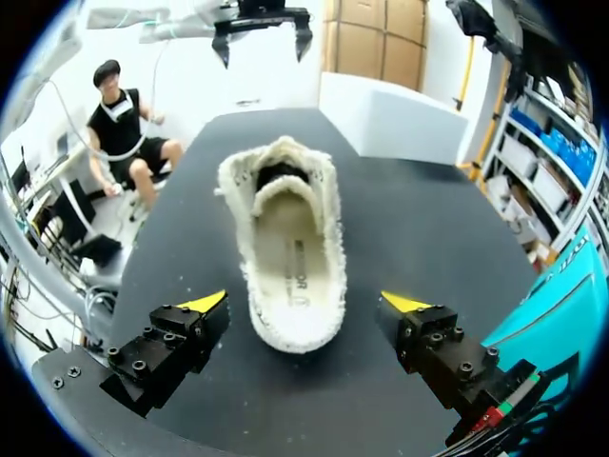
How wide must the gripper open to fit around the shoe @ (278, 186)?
Approximately 73 millimetres.
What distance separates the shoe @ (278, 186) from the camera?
147 millimetres, roughly.
